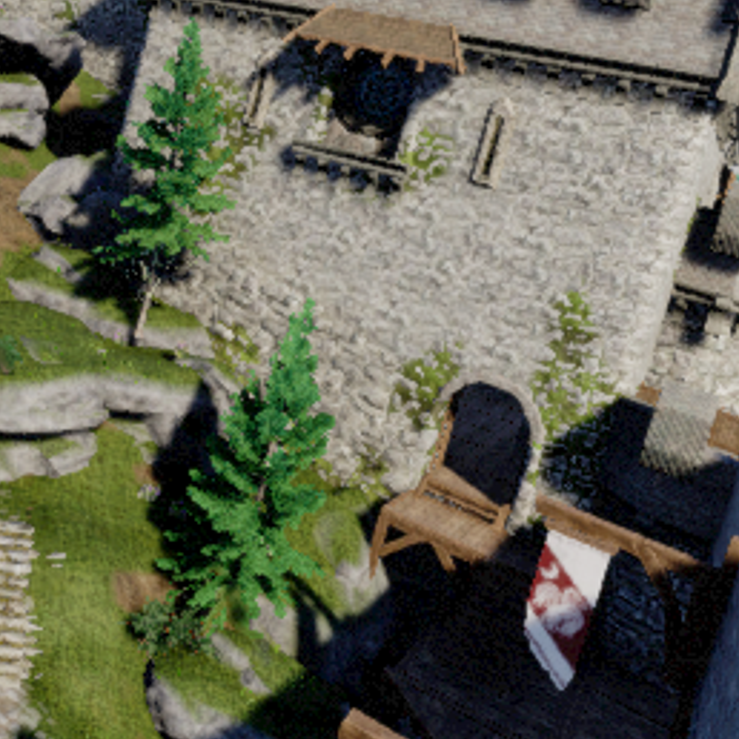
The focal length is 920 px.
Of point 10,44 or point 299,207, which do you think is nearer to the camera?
point 299,207

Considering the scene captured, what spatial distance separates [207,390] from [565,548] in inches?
503

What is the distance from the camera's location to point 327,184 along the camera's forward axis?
3100cm

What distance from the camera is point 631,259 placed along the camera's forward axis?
28.1 metres

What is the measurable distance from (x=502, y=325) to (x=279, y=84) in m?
11.1

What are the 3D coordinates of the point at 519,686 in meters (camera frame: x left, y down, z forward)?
(-3.45, 7.64, 25.93)

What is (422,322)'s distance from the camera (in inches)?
1200

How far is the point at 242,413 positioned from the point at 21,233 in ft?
50.2

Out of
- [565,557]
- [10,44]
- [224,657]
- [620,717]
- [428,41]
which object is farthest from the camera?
[10,44]

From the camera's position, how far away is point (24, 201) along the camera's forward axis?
113ft

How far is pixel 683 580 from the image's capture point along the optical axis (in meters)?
28.1

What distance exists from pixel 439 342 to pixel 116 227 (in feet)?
41.9

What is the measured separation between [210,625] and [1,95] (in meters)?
25.5

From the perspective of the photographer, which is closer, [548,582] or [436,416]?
[548,582]

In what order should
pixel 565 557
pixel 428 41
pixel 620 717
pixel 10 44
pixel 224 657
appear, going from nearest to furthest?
pixel 565 557, pixel 224 657, pixel 620 717, pixel 428 41, pixel 10 44

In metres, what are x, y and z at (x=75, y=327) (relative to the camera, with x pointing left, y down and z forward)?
(9.54, -1.35, 28.77)

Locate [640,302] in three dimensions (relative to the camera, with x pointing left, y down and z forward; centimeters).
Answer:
(-751, -219, 2828)

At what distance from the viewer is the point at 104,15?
48.4 metres

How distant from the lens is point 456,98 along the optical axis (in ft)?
95.7

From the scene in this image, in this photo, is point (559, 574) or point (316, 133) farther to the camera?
point (316, 133)

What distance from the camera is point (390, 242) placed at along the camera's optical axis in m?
30.5

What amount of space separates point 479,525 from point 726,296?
34.7ft

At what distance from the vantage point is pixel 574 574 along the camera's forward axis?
61.9ft
